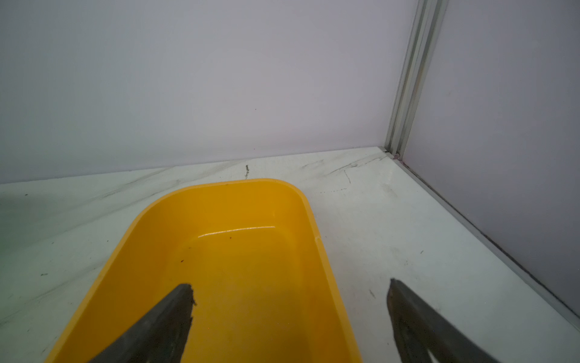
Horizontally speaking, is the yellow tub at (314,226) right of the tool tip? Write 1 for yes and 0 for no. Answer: 1
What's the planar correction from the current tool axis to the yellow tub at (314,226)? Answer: Right by 2.6 cm, down by 2.8 cm.
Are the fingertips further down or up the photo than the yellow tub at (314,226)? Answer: Down.
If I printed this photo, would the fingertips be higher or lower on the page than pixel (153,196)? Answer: Lower.
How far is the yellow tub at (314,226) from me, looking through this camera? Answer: Around 17.6 cm.
